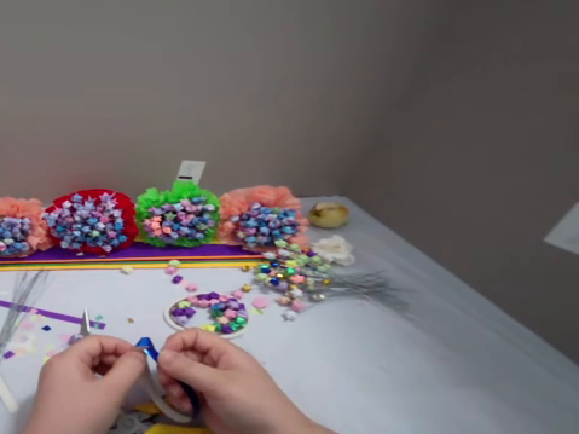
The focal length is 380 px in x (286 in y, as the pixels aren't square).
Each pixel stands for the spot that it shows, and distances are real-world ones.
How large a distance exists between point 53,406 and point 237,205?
39.4 centimetres

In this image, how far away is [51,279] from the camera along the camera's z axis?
0.40m

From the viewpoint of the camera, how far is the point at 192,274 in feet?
1.59

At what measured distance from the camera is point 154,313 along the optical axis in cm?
40.9

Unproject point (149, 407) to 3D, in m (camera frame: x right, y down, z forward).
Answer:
(-0.108, 0.218, 0.299)

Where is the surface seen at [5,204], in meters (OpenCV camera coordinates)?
(-0.340, -0.026, 0.395)

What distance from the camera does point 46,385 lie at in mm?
221

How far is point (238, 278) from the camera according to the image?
0.50 metres

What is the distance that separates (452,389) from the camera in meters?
0.44

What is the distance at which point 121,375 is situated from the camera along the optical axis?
24.9 cm

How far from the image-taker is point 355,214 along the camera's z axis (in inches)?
29.68

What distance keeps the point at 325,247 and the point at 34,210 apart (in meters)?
0.40

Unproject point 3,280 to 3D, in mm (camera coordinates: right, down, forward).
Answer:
(-333, 103, 378)

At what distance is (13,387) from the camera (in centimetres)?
27.1
